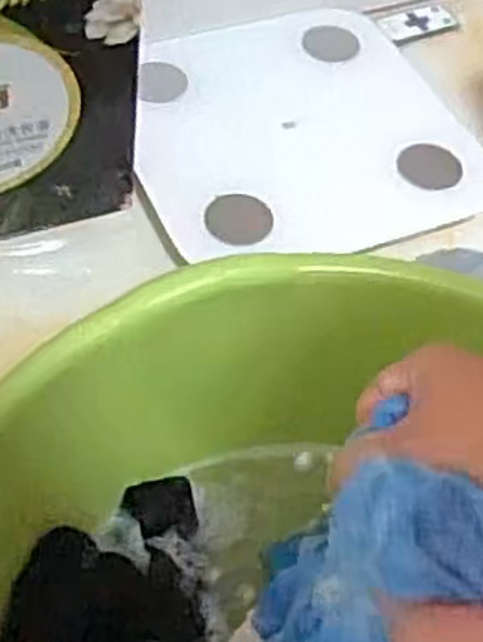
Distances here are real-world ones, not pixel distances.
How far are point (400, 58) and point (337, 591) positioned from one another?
657mm

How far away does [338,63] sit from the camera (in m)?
0.902

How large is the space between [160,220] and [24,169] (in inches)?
4.88

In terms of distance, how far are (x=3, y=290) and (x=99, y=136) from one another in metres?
0.159

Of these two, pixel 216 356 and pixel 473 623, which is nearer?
pixel 473 623

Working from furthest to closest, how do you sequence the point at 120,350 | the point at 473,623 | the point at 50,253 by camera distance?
the point at 50,253 > the point at 120,350 > the point at 473,623

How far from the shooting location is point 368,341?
0.606 meters

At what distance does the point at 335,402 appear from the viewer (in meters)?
0.643

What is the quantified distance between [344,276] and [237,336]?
73mm

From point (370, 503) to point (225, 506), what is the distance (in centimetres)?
29.1

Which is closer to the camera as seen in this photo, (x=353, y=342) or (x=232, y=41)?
(x=353, y=342)

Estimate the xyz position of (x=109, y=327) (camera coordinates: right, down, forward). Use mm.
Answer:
(-73, 3, 528)

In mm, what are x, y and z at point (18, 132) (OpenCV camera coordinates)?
(-162, -137, 679)

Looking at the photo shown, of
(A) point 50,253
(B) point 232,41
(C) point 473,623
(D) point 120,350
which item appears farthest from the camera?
(B) point 232,41

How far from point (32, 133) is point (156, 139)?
157 millimetres

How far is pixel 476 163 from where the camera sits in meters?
0.819

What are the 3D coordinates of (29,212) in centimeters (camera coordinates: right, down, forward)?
(-16.9, -8.6, 75.0)

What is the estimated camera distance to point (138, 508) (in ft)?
2.012

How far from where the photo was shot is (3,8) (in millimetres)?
589

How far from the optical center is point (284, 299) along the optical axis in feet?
1.850

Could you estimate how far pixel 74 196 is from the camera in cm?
75.5

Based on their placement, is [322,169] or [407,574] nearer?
[407,574]

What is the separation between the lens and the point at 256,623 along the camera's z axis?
46.8 centimetres
